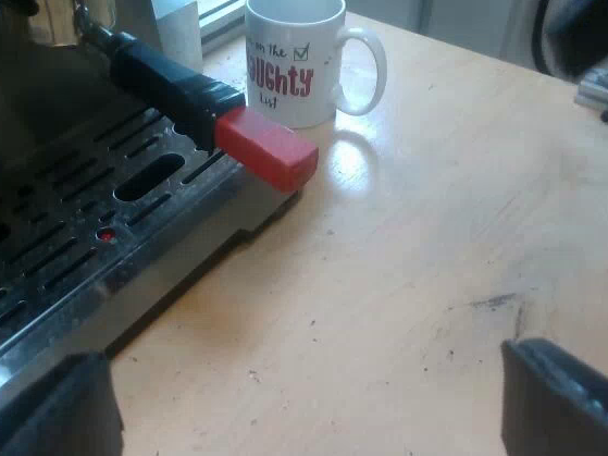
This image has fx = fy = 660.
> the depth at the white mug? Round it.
Roughly 0.52 m
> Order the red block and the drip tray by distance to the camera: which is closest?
The red block
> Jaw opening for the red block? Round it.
Roughly 0.03 m
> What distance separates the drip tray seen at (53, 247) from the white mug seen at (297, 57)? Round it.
Roughly 0.25 m
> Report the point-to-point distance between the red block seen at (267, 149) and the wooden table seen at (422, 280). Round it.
Roughly 0.19 m
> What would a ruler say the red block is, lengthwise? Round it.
Roughly 0.05 m
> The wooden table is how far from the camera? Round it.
Roughly 0.44 m
